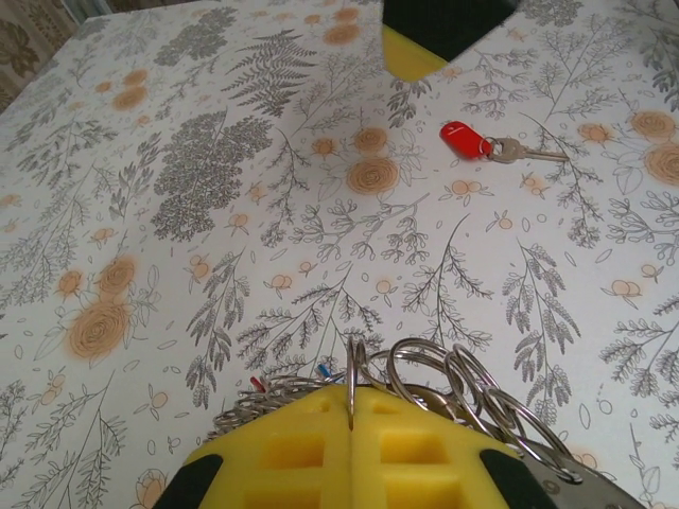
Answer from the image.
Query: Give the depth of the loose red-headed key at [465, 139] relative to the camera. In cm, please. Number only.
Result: 31.0
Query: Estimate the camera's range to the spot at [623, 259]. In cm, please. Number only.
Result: 23.8
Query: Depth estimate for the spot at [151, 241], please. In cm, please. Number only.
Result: 31.7
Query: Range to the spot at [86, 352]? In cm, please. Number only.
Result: 27.0
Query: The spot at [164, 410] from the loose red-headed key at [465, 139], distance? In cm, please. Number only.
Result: 27.3
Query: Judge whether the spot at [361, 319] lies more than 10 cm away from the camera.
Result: Yes
